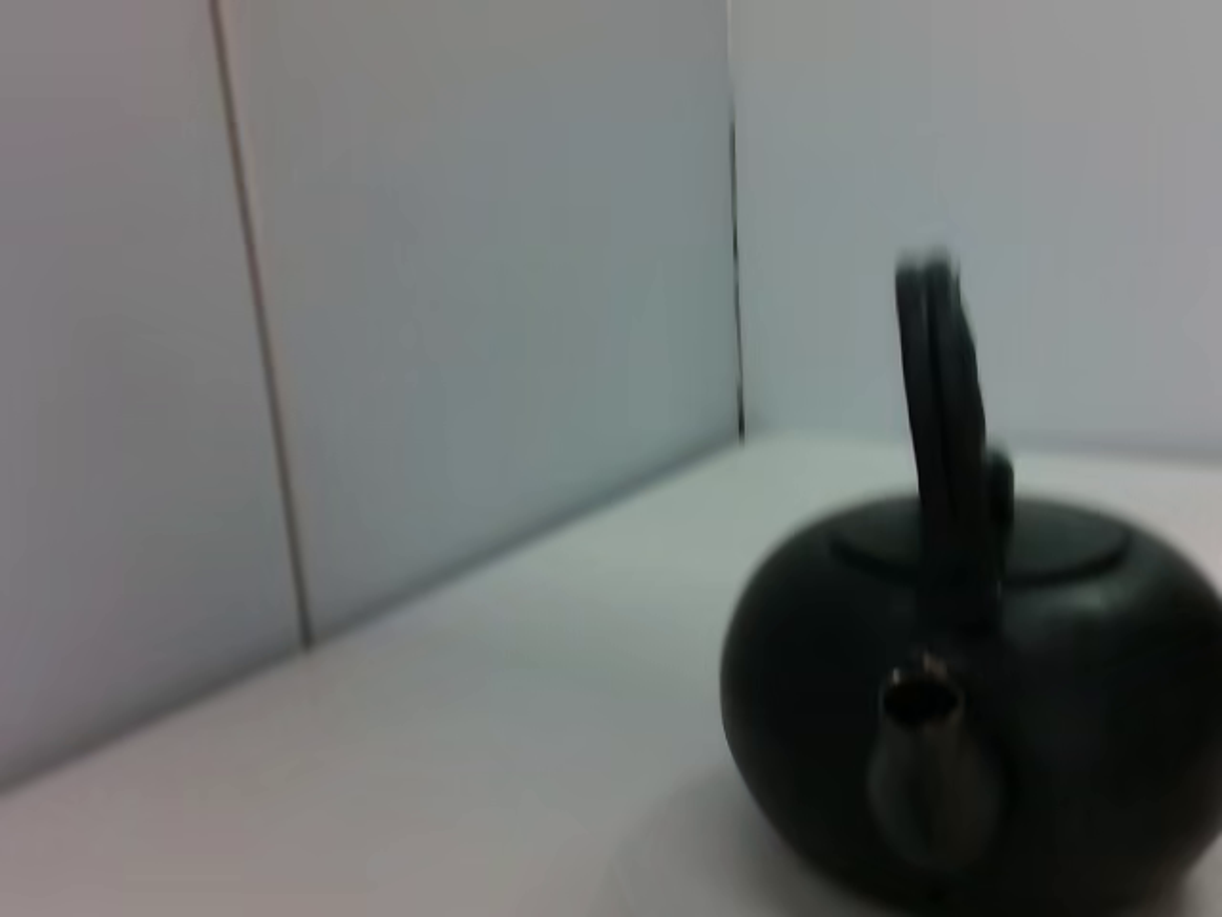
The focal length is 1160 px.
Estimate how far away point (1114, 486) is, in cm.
63.3
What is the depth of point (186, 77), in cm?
41.5
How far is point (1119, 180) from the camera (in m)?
0.643
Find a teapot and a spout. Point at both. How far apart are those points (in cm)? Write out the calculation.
Teapot: pixel (974, 673), depth ≈ 25.2 cm
Spout: pixel (930, 784), depth ≈ 22.4 cm
Offset across the image ≈ 2.4 cm
Depth offset = 25.2 - 22.4 = 2.8 cm
Distance = sqrt(offset across the image^2 + depth offset^2) = sqrt(2.4^2 + 2.8^2) = 3.7 cm
